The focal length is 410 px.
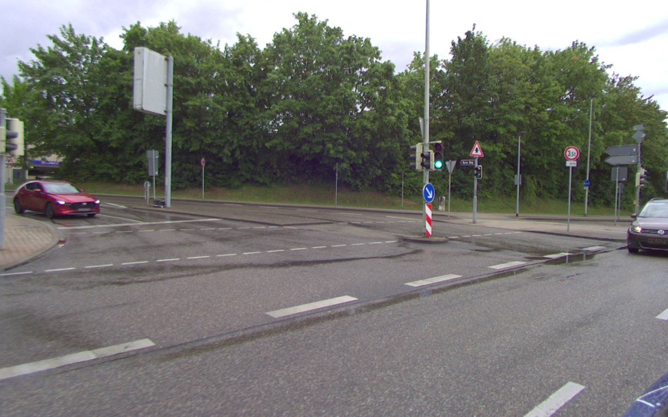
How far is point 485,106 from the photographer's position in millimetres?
37654

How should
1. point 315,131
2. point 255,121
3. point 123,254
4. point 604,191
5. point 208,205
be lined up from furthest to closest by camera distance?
point 604,191 → point 315,131 → point 255,121 → point 208,205 → point 123,254

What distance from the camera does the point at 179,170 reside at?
33957mm

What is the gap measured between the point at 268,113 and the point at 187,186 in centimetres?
955

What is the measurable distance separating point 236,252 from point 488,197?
109 ft

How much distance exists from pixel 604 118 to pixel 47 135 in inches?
2196

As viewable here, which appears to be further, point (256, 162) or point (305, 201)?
point (256, 162)

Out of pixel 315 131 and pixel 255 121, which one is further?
pixel 315 131

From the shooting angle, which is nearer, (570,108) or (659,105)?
(570,108)

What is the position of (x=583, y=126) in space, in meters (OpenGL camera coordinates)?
(23.70, 7.57, -40.01)

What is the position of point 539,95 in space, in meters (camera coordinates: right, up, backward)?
(18.10, 9.63, -36.91)

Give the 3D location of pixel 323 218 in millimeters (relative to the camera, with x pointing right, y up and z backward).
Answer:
(-510, -450, -18944)

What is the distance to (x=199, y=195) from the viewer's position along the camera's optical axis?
3211 centimetres

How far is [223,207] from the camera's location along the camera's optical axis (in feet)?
78.1

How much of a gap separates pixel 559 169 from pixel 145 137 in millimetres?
39179

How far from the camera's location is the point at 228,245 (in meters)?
11.0

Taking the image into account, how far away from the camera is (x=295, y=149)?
34237 millimetres

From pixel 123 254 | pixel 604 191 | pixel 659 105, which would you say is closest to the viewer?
pixel 123 254

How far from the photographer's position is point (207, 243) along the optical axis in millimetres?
11503

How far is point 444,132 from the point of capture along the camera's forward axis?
36251 mm

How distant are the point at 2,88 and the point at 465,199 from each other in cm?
4309

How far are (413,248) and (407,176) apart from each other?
26.0m

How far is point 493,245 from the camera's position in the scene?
1269 cm
